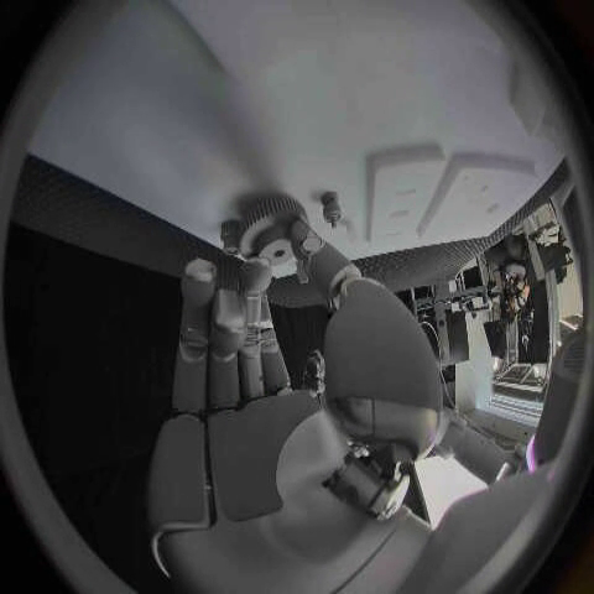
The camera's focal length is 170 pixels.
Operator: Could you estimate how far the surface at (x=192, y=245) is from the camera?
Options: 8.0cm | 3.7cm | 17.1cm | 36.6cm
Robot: 17.1cm
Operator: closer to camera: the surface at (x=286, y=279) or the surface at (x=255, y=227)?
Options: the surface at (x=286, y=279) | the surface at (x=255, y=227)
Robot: the surface at (x=255, y=227)
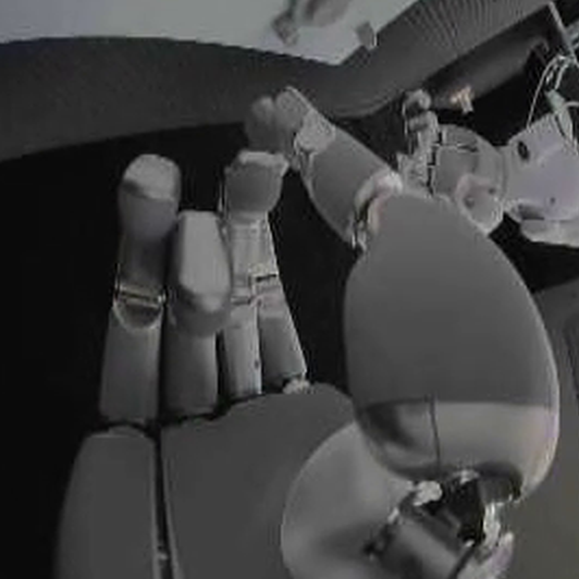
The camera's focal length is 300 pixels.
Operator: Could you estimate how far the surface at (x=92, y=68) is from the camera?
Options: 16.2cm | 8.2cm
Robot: 16.2cm
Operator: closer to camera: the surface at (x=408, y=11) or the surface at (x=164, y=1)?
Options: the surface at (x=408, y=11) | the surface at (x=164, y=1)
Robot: the surface at (x=164, y=1)
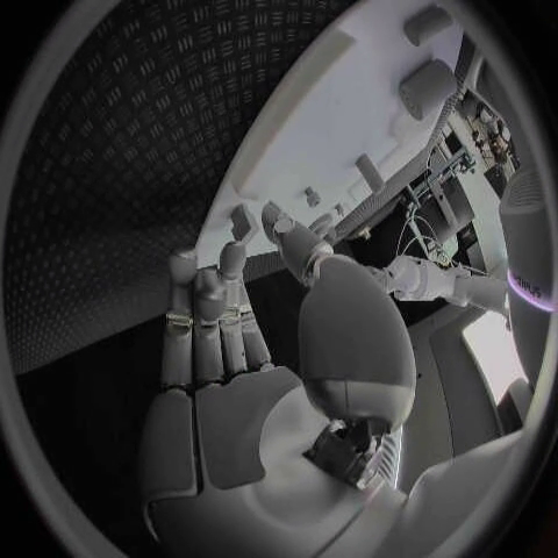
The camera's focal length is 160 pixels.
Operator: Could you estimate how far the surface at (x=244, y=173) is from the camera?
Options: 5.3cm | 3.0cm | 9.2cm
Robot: 9.2cm
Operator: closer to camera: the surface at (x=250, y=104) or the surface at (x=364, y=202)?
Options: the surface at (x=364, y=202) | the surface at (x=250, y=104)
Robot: the surface at (x=250, y=104)
